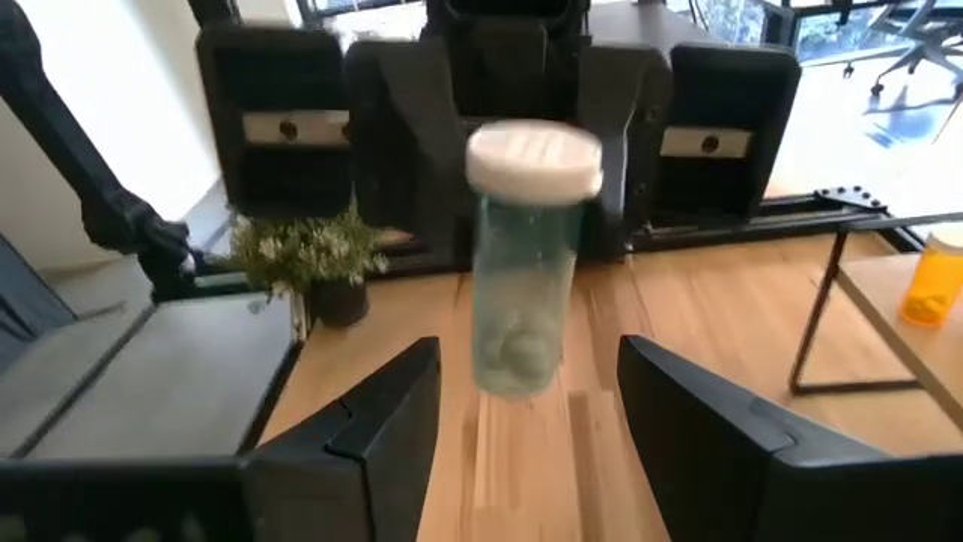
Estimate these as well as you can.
[request] Relative to the gripper, how far over to the left or right is the orange white-capped medicine bottle seen at (x=927, y=301) in cm?
[reply] right by 25.6
[request] Would a 30 cm advance of the TCP along its approach vector fall short of the orange white-capped medicine bottle seen at (x=927, y=301)?
[reply] no
